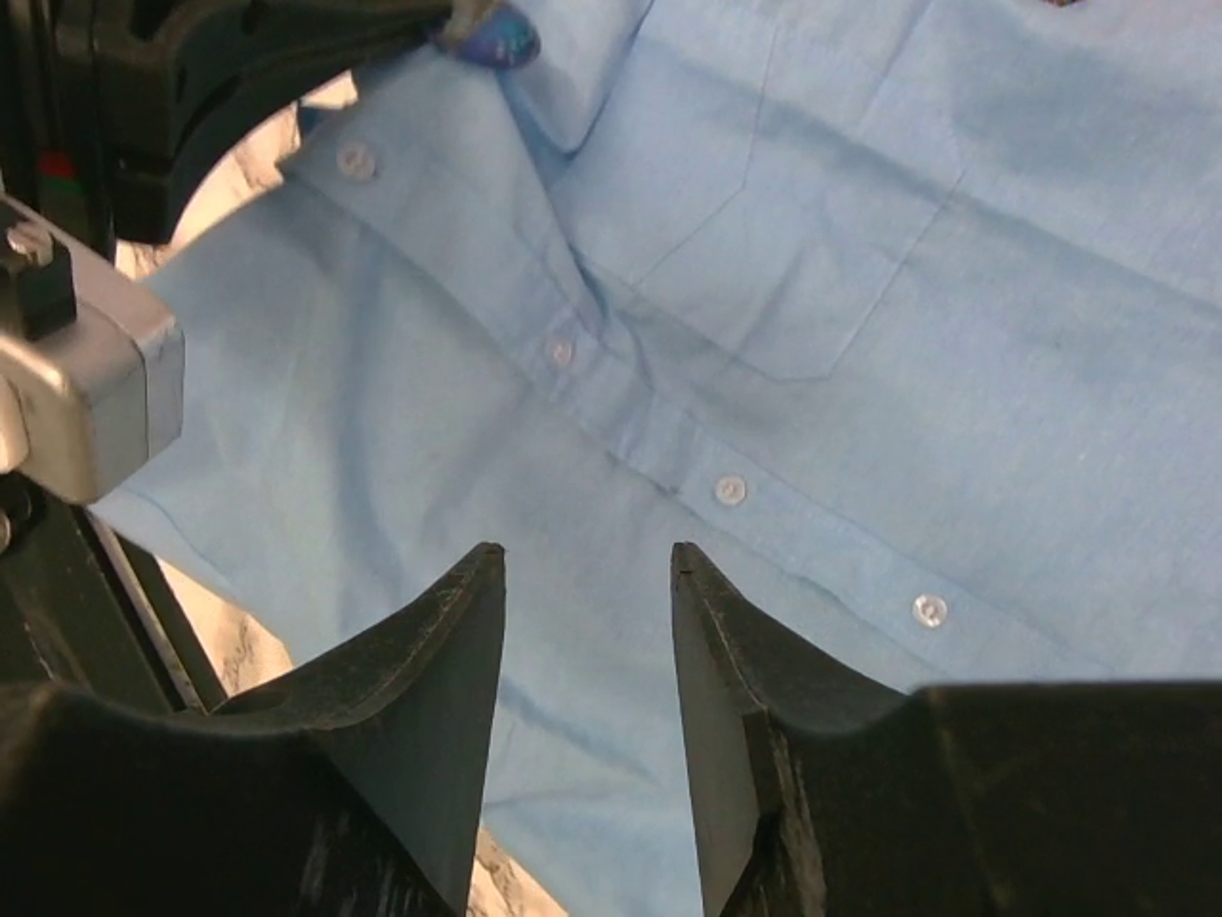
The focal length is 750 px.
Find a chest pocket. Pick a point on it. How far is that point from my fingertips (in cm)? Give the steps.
Where the fingertips would meet: at (585, 562), depth ≈ 14.9 cm
Chest pocket: at (732, 186), depth ≈ 28.6 cm
Ahead = object depth − fingertip depth = 28.6 − 14.9 = 13.7 cm
Right of the fingertips ≈ 5.0 cm
Down from the fingertips ≈ -12.5 cm
Straight-line distance = √(ahead² + right² + down²) = √(13.7² + 5.0² + (-12.5)²) = 19.2 cm
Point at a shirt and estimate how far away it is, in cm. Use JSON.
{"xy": [833, 291], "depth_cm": 27.7}
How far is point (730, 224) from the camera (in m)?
0.29
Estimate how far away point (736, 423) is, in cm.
28.5
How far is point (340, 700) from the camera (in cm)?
7.6
